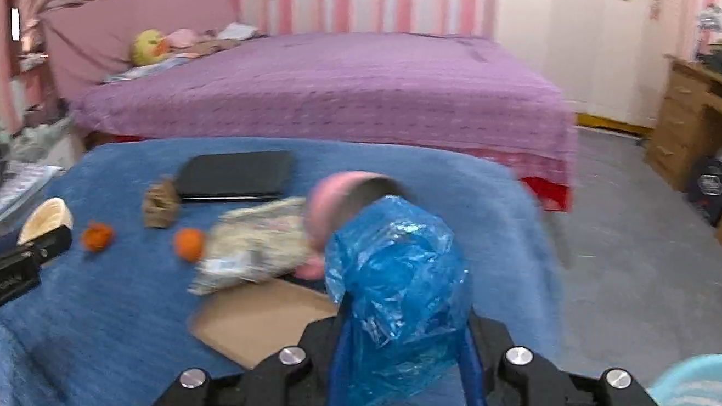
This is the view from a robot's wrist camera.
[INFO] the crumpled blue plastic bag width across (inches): 1.5
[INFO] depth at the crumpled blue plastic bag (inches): 3.7
